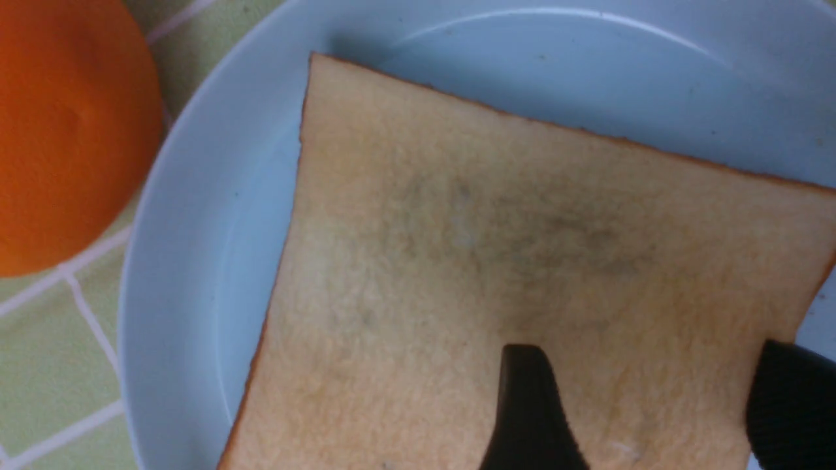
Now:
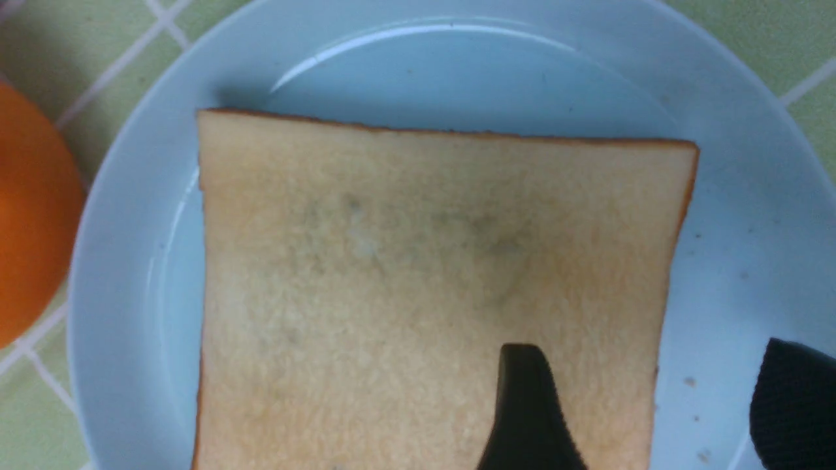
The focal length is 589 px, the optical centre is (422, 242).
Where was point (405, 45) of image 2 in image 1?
[545, 26]
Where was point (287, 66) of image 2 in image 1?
[411, 25]
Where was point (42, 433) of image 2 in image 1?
[67, 365]
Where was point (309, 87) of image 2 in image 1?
[429, 52]
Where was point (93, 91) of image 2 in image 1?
[190, 11]
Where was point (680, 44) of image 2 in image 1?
out of view
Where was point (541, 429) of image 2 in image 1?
on the gripper
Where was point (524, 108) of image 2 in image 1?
[660, 119]
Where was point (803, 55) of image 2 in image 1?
out of view
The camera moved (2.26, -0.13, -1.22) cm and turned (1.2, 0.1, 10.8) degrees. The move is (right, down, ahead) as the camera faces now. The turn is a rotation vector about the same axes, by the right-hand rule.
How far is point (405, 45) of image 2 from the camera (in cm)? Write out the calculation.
Same point in image 1: (545, 26)
Lens distortion: small
With the camera's turn undone = (545, 26) rotated by (-1.2, -0.1, -10.8) degrees = (502, 21)
Parallax in x = 502 − 405 = 97 px
Pixels from centre = 502 − 422 = 80 px
Depth = (focal length × move right − pixels from centre × move ahead) / parallax = (589 × 2.26 − 80 × (-1.22)) / 97 = (1331.14 − (-97.6)) / 97 = 1428.74 / 97 = 14.7 cm
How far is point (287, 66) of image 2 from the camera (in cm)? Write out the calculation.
Same point in image 1: (411, 25)
Lens distortion: small
With the camera's turn undone = (411, 25) rotated by (-1.2, -0.1, -10.8) degrees = (371, 45)
Parallax in x = 371 − 287 = 84 px
Pixels from centre = 371 − 422 = -51 px
Depth = (focal length × move right − pixels from centre × move ahead) / parallax = (589 × 2.26 − (-51) × (-1.22)) / 84 = (1331.14 − 62.22) / 84 = 1268.92 / 84 = 15.1 cm
